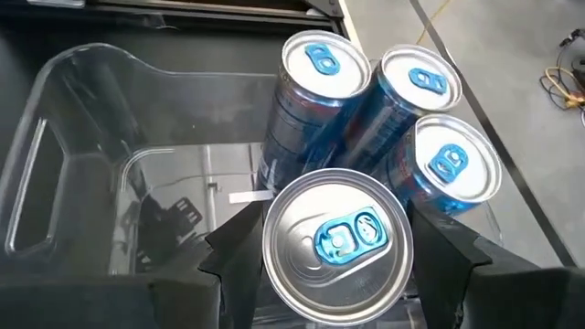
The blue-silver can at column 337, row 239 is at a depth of 9.3 cm.
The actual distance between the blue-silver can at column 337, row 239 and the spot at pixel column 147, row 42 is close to 34.6 cm.
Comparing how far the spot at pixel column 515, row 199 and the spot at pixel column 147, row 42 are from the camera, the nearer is the spot at pixel column 147, row 42.
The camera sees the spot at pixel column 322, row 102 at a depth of 15.9 cm.
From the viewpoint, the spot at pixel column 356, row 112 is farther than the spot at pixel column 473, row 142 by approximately 3.6 cm.
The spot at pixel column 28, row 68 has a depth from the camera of 29.1 cm.
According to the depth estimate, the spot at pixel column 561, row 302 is 4.2 cm from the camera.
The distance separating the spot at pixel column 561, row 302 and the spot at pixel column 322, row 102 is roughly 13.1 cm.
